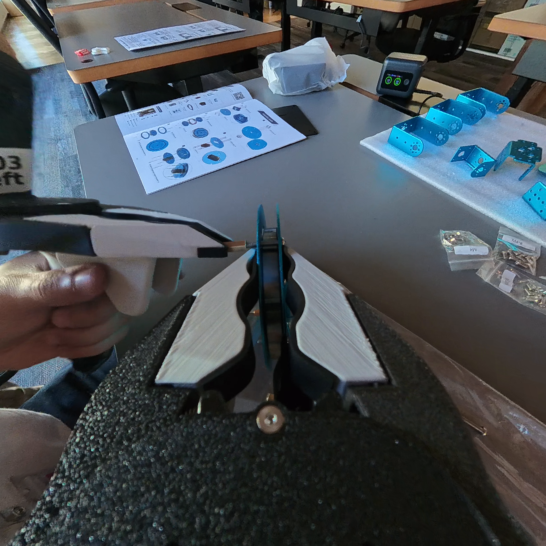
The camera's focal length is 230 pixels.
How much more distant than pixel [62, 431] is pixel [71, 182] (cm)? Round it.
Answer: about 143 centimeters
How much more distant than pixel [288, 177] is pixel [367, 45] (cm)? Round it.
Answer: about 96 centimeters
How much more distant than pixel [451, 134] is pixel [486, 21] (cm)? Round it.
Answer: about 236 centimeters
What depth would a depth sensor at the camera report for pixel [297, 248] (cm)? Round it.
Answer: about 27 centimeters
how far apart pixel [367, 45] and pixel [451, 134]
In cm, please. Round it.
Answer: about 144 centimeters
